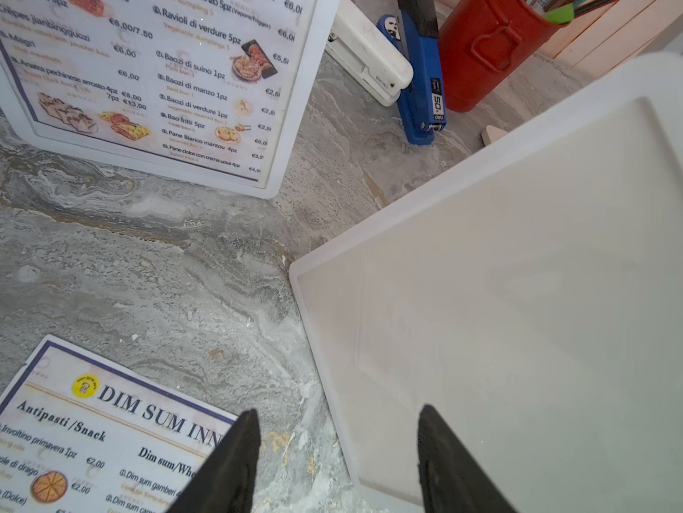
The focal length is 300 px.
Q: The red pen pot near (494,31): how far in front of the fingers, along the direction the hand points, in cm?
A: That'd be 27.0 cm.
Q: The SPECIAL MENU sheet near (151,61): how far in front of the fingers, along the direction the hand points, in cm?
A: That'd be 12.2 cm.
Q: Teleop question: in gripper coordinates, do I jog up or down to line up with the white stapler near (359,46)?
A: Shift up.
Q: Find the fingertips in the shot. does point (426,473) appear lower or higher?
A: In the shot, point (426,473) appears lower than the fingertips.
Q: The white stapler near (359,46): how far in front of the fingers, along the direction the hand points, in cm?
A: That'd be 27.8 cm.
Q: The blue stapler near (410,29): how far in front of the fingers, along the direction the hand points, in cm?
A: That'd be 30.4 cm.
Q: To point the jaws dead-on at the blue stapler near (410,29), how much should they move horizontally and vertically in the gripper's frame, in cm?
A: It's 7.3 cm right and 13.3 cm up.
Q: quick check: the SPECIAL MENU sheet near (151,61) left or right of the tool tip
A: Going by the photo, left.
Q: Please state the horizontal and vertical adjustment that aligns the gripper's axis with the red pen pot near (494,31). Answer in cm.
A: Move the gripper 14.4 cm right and 12.8 cm up.
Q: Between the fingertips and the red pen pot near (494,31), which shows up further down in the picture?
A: In the picture, the fingertips appear further down.
